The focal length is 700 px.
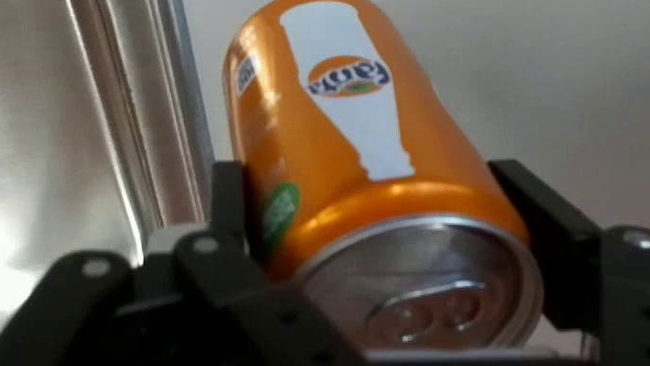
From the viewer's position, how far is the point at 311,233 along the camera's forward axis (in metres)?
0.130

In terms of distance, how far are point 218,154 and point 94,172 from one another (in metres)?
0.056

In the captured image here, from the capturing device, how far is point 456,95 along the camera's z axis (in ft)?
1.007

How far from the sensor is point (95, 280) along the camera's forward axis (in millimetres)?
109

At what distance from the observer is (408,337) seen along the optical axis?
5.74 inches

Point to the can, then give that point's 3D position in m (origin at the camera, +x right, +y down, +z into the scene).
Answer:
(348, 102), at (0.005, -0.018, 0.153)

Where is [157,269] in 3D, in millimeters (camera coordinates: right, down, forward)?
(-30, 15, 123)

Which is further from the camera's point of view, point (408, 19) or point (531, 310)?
point (408, 19)

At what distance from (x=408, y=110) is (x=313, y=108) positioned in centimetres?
2.0

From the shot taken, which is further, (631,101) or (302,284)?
(631,101)

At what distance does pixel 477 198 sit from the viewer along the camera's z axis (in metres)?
0.135

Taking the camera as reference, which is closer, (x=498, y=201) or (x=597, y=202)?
(x=498, y=201)

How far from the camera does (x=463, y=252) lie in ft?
0.449

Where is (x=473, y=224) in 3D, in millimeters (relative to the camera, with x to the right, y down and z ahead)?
(27, 7, 133)

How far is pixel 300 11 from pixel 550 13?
14.3 centimetres

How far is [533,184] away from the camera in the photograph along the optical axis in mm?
155

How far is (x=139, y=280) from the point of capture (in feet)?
0.392

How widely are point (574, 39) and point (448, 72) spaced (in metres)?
0.052
